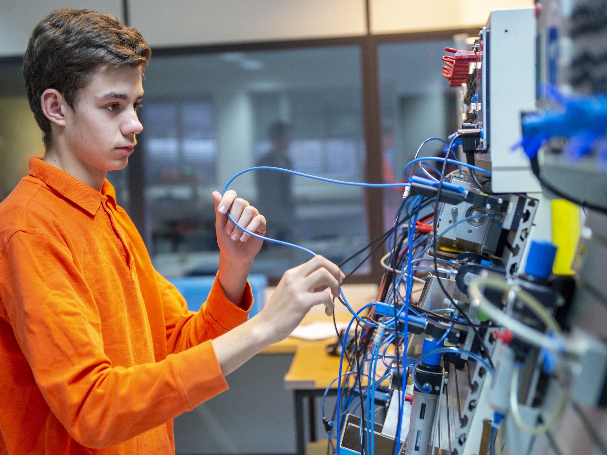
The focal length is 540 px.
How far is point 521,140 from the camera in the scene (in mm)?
705

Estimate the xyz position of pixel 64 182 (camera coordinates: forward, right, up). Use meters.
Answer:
(1.07, -0.48, 0.09)

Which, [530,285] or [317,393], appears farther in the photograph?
[317,393]

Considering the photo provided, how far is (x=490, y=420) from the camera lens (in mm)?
820

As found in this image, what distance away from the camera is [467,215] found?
37.2 inches

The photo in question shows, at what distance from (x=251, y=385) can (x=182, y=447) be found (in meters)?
0.61

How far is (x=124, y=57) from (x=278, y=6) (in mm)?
2420

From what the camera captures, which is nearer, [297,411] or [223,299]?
[223,299]

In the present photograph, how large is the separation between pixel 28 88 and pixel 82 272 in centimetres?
43

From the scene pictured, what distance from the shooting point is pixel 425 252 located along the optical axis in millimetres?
1111

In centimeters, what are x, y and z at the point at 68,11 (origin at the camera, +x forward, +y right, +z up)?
(109, -48, 44)

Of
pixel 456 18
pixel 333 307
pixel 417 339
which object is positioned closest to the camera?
pixel 333 307

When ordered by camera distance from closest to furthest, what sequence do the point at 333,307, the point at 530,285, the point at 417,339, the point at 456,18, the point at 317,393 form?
1. the point at 530,285
2. the point at 333,307
3. the point at 417,339
4. the point at 317,393
5. the point at 456,18

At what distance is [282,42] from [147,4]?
0.88 m

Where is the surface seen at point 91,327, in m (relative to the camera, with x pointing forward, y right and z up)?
(0.90, -0.36, -0.17)

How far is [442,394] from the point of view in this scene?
1.20 m

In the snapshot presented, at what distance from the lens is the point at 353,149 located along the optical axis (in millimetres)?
3604

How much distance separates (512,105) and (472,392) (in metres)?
0.46

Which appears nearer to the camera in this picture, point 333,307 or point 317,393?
point 333,307

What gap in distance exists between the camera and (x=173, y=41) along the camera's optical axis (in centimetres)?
331

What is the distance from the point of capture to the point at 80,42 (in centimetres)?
103

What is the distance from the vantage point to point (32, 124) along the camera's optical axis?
11.3ft

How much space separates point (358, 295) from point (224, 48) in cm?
174
